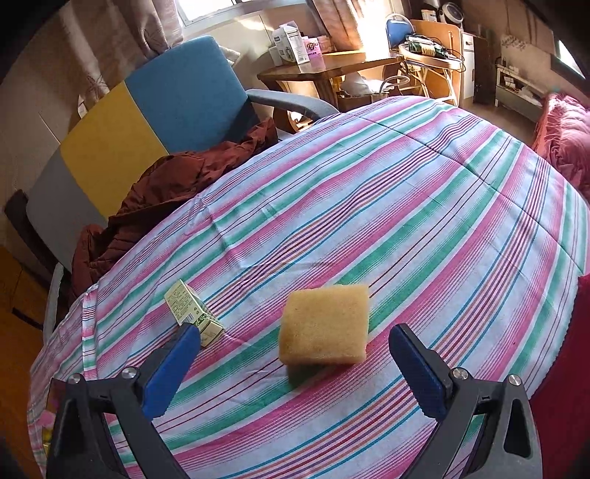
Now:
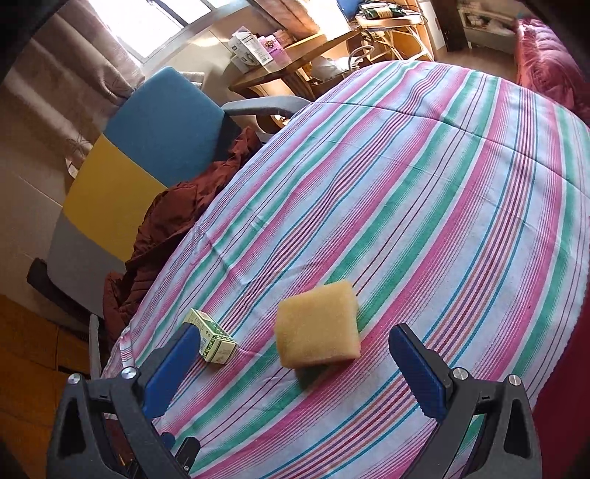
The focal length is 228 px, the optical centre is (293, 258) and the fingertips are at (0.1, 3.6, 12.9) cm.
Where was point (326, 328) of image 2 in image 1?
[340, 327]
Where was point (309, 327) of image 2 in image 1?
[321, 323]
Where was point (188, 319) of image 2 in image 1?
[174, 290]
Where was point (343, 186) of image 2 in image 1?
[365, 199]
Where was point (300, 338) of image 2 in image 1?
[309, 331]
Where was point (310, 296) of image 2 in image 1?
[324, 293]
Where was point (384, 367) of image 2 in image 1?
[381, 376]
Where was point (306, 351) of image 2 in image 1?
[315, 346]
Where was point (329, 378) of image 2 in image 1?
[324, 380]
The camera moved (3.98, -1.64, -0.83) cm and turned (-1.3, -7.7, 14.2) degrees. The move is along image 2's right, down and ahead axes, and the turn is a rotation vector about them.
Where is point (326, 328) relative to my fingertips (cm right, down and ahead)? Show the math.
In image 1: (340, 327)
Lens distortion: small
Without the rotation = (340, 327) rotated by (1.3, 7.7, -14.2) degrees = (388, 306)
Disparity in x = 388 - 326 = 62 px
Pixels from centre = 388 - 293 = 95 px
Depth = (focal length * move right - pixels from centre * move ahead) / disparity = (228 * 3.98 - 95 * (-0.83)) / 62 = (907.44 - (-78.85)) / 62 = 986.29 / 62 = 15.9 cm
Right of the camera ≈ 2.4 cm
Down from the camera ≈ 5.2 cm
Offset = (right, down, depth) - fingertips = (2.4, 5.2, 15.9) - (0.1, 3.6, 12.9) = (2.3, 1.6, 3.0) cm
Between the fingers? no
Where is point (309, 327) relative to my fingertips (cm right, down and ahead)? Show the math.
In image 1: (321, 323)
Lens distortion: small
Without the rotation = (321, 323) rotated by (1.3, 7.7, -14.2) degrees = (367, 306)
Disparity in x = 367 - 309 = 58 px
Pixels from centre = 367 - 293 = 74 px
Depth = (focal length * move right - pixels from centre * move ahead) / disparity = (228 * 3.98 - 74 * (-0.83)) / 58 = (907.44 - (-61.42)) / 58 = 968.86 / 58 = 16.7 cm
Right of the camera ≈ 1.2 cm
Down from the camera ≈ 5.3 cm
Offset = (right, down, depth) - fingertips = (1.2, 5.3, 16.7) - (0.1, 3.6, 12.9) = (1.1, 1.7, 3.8) cm
Between the fingers? no
